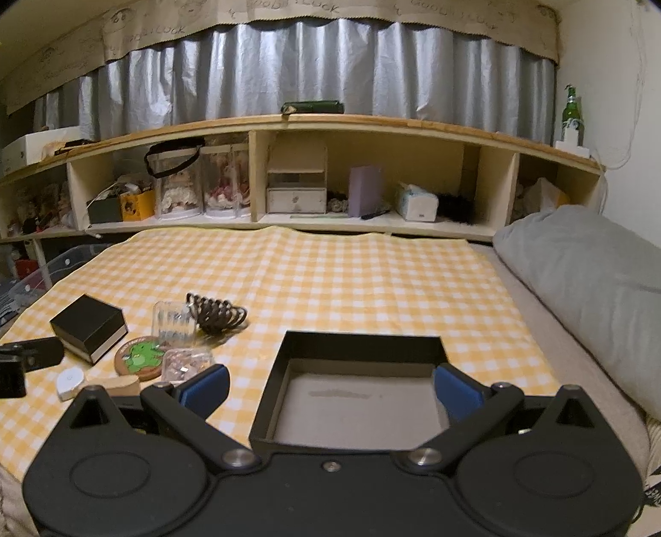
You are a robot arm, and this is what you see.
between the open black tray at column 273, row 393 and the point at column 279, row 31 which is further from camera The point at column 279, row 31.
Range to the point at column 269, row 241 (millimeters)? Approx. 740 mm.
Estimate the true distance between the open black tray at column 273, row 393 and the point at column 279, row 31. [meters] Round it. Approx. 1.11 m.
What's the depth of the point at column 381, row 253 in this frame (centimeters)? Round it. Approx. 71 cm.
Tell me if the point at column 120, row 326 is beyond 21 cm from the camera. Yes.
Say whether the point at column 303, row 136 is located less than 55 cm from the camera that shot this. No.
